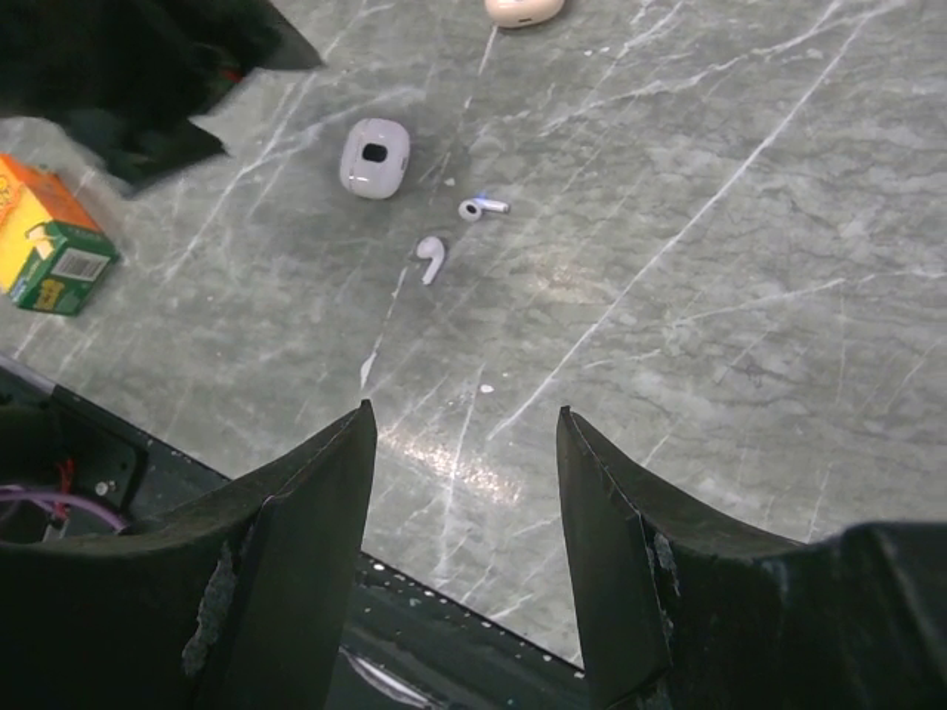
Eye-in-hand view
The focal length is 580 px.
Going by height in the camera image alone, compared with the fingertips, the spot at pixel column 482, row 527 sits lower.
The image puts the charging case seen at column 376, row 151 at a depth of 38.8 cm.
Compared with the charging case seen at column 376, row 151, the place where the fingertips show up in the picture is lower.
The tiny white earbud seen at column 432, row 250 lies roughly 25.3 cm from the fingertips.
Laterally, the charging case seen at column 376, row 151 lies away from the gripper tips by 6.9 cm left.
